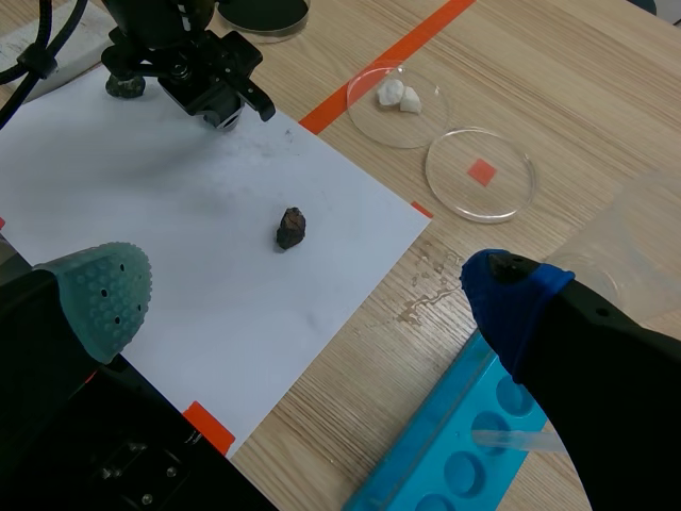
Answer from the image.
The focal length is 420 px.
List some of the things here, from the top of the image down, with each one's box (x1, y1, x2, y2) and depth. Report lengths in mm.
clear petri dish: [347, 63, 449, 148], 354 mm
white paper sheet: [0, 69, 428, 455], 298 mm
dark brown rock: [105, 75, 146, 99], 330 mm
white stone: [377, 79, 404, 106], 352 mm
white stone: [400, 86, 422, 114], 354 mm
clear petri dish: [426, 127, 537, 224], 343 mm
clear plastic beaker: [547, 174, 681, 322], 228 mm
dark brown rock: [276, 208, 306, 250], 284 mm
blue tube rack: [344, 331, 547, 511], 234 mm

